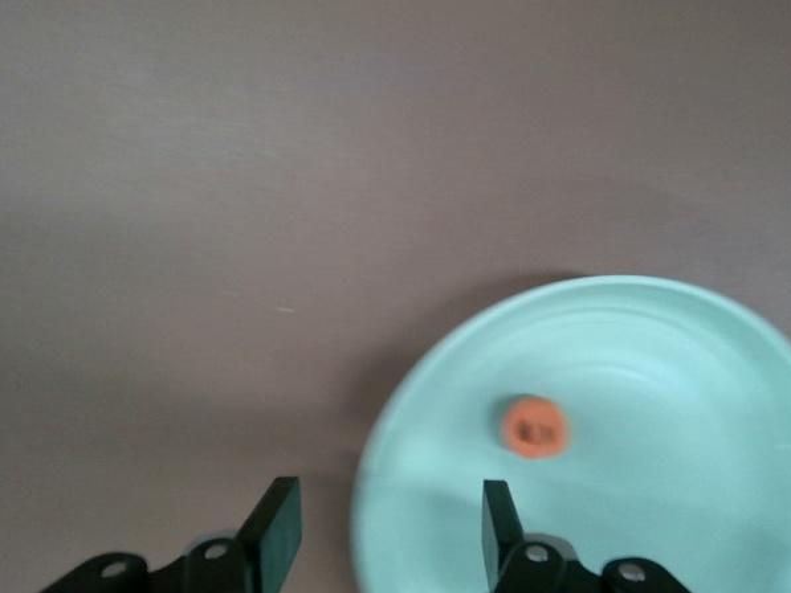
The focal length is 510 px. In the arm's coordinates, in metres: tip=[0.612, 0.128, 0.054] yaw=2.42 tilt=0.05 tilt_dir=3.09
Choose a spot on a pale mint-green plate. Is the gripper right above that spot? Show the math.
Pale mint-green plate: pixel (702, 466)
Where the gripper would land: (394, 463)
Error right in the image: about 0.134 m
Error up in the image: about -0.011 m
Image right, in the arm's axes = (cos(yaw), sin(yaw)) = (cos(2.42), sin(2.42)) = (-0.751, 0.661)
Image up, in the arm's axes = (-sin(yaw), cos(yaw)) = (-0.661, -0.751)
Move = error right * image right + error up * image up = 0.134 * (-0.751, 0.661) + (-0.011) * (-0.661, -0.751) = (-0.093, 0.097) m
Goal = tip + move = (0.612, 0.128) + (-0.093, 0.097) = (0.519, 0.225) m
Distance to move = sqrt((-0.093)^2 + 0.097^2) = 0.134 m
Lined up (within 0.02 m)? 0.134 >= 0.02, so no
